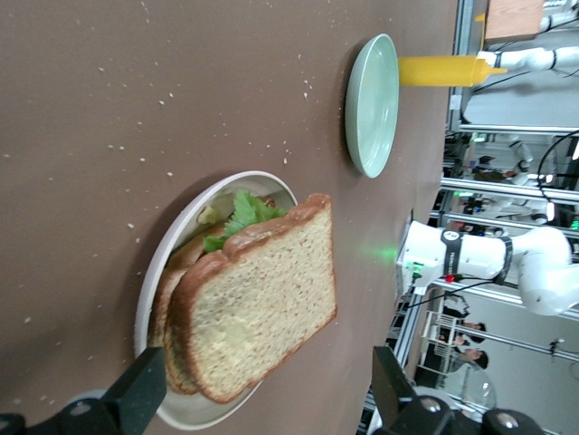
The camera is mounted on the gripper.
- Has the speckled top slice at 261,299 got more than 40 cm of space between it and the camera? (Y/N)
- N.
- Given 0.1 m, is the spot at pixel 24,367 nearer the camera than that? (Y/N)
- N.
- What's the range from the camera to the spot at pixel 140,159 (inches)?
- 8.2 in or so.
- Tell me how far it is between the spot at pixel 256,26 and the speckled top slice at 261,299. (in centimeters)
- About 21.6 cm.
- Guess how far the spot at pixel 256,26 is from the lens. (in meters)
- About 0.283 m from the camera.
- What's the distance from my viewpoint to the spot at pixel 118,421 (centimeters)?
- The depth is 11.1 cm.
